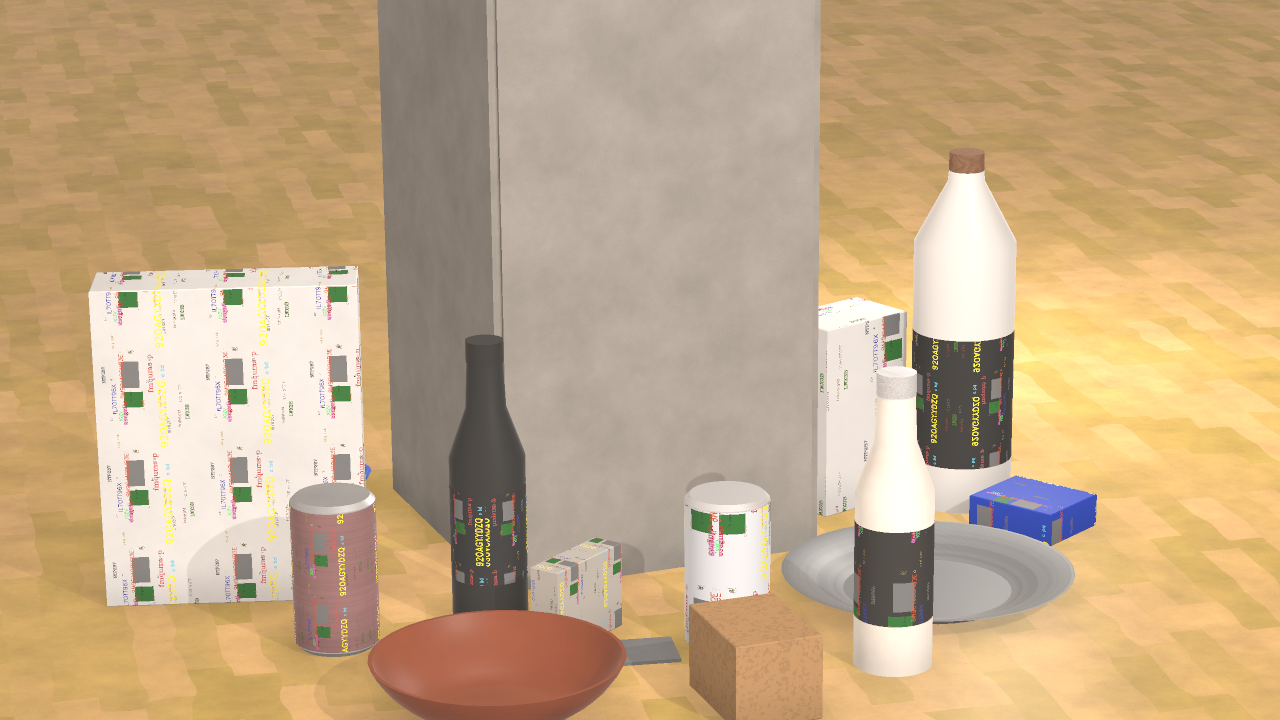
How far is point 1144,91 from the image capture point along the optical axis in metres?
4.481

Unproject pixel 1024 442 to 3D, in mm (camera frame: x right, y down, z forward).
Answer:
(357, 77, 2923)

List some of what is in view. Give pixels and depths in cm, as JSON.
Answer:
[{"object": "plate", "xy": [963, 571], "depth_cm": 258.1}, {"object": "box", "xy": [1034, 509], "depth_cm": 265.3}]

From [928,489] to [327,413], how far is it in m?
0.490

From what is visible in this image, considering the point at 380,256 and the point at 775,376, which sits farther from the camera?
the point at 380,256

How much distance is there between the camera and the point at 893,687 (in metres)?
2.354

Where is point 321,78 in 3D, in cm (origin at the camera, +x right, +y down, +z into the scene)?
(-46.8, -41.3, 462.5)

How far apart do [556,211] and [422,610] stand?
0.337m

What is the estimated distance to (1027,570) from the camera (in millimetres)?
2564

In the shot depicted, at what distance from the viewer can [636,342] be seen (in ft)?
8.331

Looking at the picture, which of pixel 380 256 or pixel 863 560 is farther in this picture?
pixel 380 256

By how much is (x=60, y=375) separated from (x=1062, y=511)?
3.520 ft

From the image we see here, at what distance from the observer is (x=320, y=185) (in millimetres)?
3960

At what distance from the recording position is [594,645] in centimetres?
235.4

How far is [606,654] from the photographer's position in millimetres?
2336

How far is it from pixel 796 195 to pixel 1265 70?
222.7 centimetres

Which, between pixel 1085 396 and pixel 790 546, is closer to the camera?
pixel 790 546

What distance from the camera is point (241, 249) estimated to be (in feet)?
11.972
